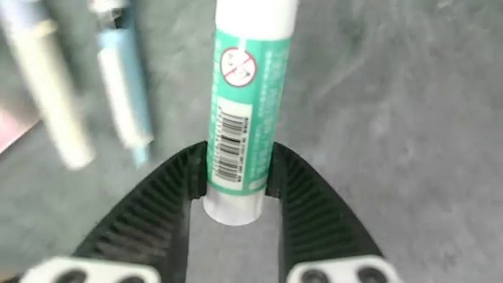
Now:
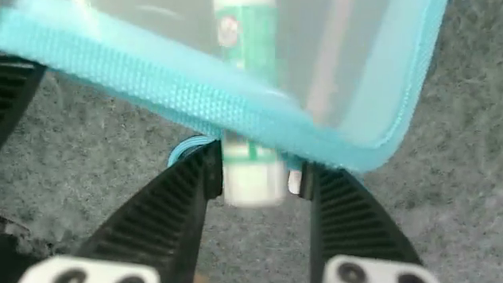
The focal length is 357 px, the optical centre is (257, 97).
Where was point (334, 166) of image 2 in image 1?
moved
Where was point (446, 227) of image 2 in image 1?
[337, 176]
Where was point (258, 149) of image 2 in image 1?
moved
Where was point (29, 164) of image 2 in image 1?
out of view
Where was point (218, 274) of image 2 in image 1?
out of view
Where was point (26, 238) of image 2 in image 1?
out of view
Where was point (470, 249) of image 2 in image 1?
[389, 201]
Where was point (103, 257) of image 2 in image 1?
on the gripper
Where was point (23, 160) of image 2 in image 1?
out of view
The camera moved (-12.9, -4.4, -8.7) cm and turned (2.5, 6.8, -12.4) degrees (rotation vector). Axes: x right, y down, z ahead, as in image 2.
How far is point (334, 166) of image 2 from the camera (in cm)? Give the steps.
Match in image 1: it moved, so can't triangulate
Depth ≈ 11.6 cm
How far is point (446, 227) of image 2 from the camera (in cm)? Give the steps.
Match in image 1: (337, 176)
Lens distortion: small
Without the rotation = (337, 176) rotated by (-2.5, -6.8, 12.4) degrees = (274, 202)
Disparity in x = 274 − 446 = -172 px
Pixels from centre = 274 − 257 = 17 px
Depth = (focal length × move right − pixels from centre × move ahead) ÷ disparity = (357 × (-12.9) − 17 × (-8.7)) ÷ (-172) = (-4605.3 − (-147.9)) ÷ (-172) = -4457.4 ÷ (-172) = 25.9 cm
